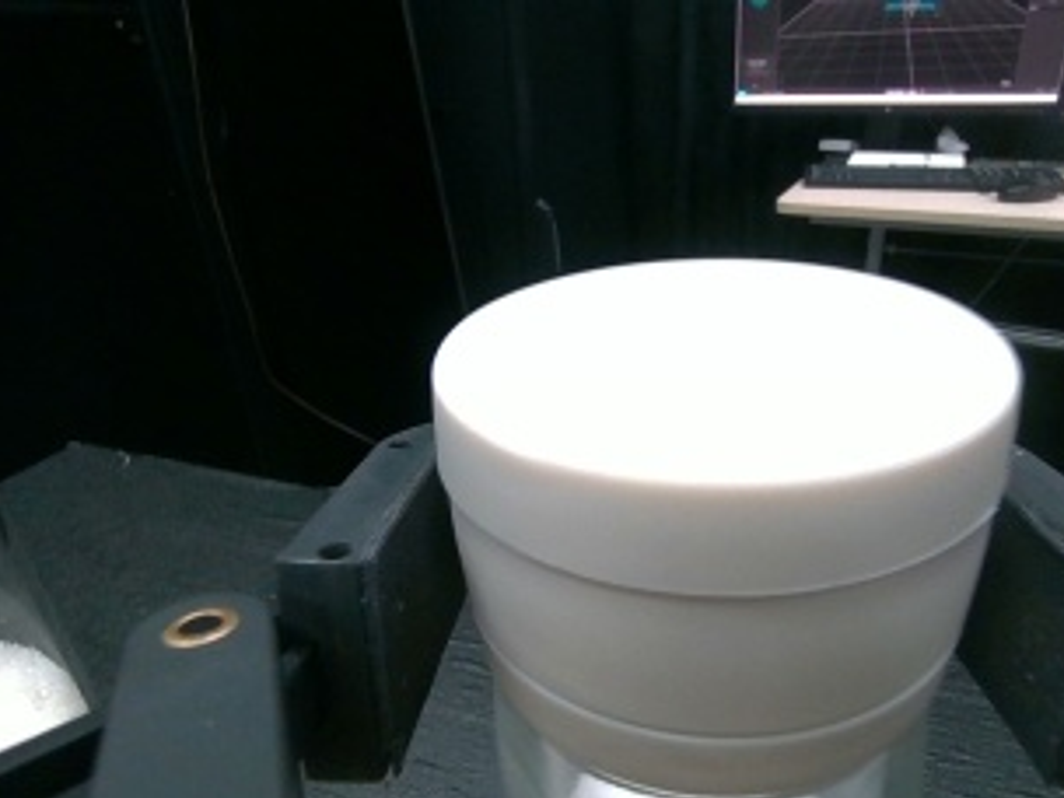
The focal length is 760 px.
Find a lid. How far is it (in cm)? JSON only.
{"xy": [726, 421], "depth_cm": 6.7}
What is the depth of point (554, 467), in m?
0.063
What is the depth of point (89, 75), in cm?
109.0
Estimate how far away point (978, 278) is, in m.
1.731
